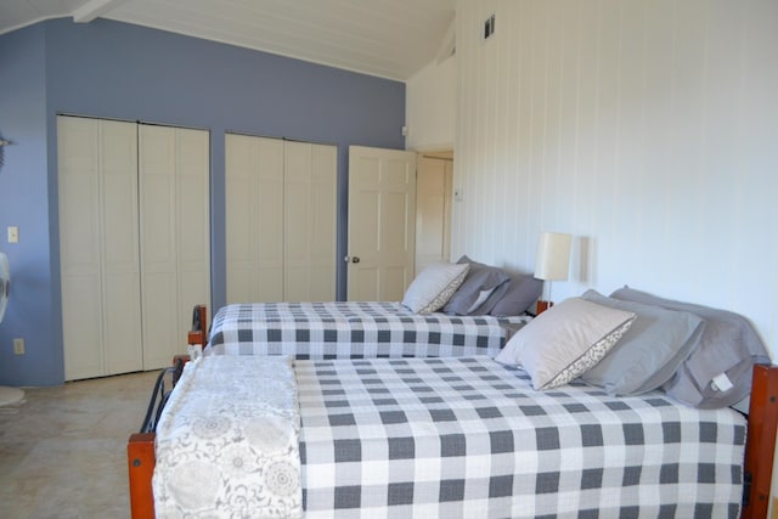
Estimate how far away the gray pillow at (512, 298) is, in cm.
303.1
